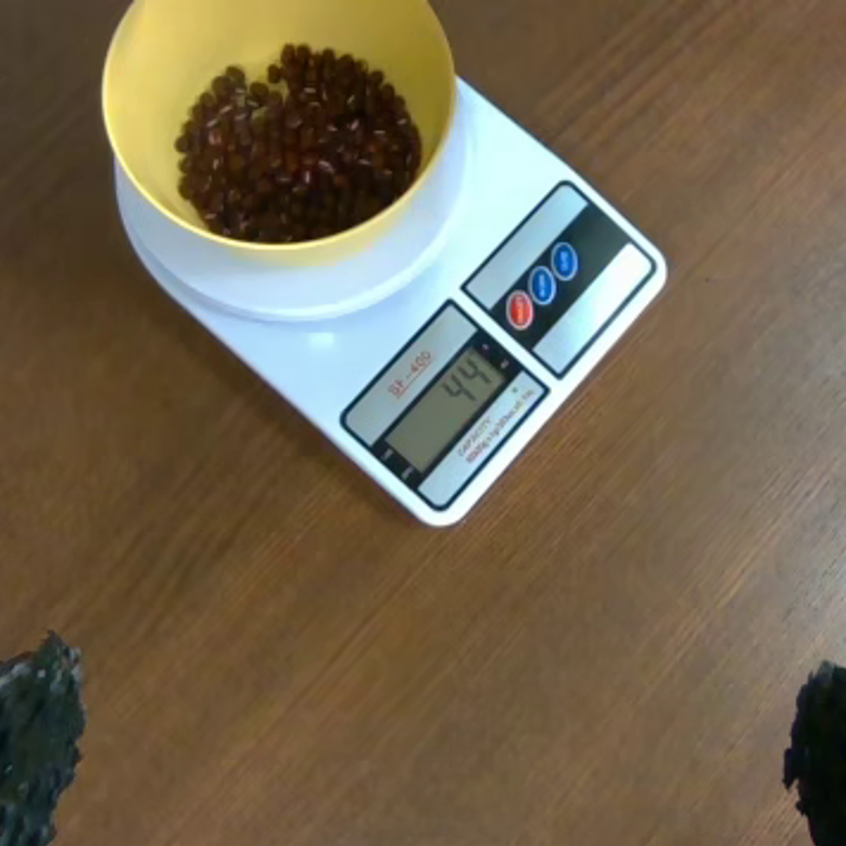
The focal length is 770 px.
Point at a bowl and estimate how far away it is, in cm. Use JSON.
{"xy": [181, 36], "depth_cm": 28.3}
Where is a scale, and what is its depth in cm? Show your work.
Pixel: (426, 343)
Endpoints: (262, 375), (500, 113)
Apparent size = sqrt((500 - 262)^2 + (375 - 113)^2) = 354 px
True size ≈ 15.1 cm
Distance = focal length * true size / apparent size = 770 * 15.1 / 354 = 32.8 cm
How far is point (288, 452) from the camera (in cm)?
32.1
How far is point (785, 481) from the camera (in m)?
0.329
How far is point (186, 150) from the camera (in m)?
0.298
